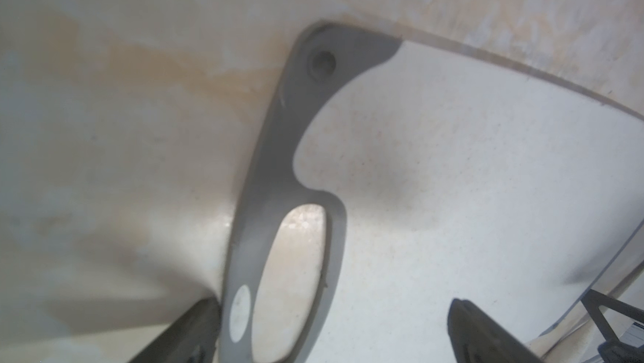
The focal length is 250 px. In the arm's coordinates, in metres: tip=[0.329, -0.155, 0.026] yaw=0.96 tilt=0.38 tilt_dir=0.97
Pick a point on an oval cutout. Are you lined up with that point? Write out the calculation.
Oval cutout: pixel (285, 295)
Where the gripper would land: (314, 279)
Offset right in the image ~ -0.013 m
Offset up in the image ~ -0.004 m
Image right, in the arm's axes = (cos(yaw), sin(yaw)) = (cos(0.96), sin(0.96)) = (0.574, 0.819)
Image up, in the arm's axes = (-sin(yaw), cos(yaw)) = (-0.819, 0.574)
Move = offset right * image right + offset up * image up = -0.013 * (0.574, 0.819) + (-0.004) * (-0.819, 0.574) = (-0.004, -0.013) m
Goal = tip + move = (0.329, -0.155) + (-0.004, -0.013) = (0.325, -0.168) m
Distance to move = sqrt((-0.004)**2 + (-0.013)**2) = 0.014 m
Lined up (within 0.02 m)? 0.014 < 0.02, so yes
